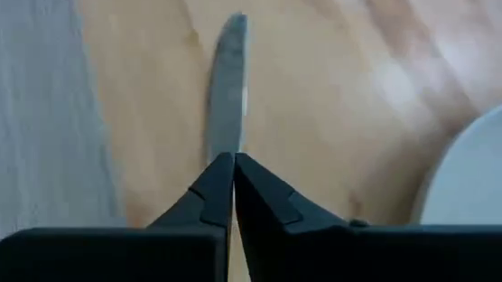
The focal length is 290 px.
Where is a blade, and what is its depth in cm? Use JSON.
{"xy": [227, 88], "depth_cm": 18.0}
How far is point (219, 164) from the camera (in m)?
0.09
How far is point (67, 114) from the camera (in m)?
0.17
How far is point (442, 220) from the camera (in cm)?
16.6
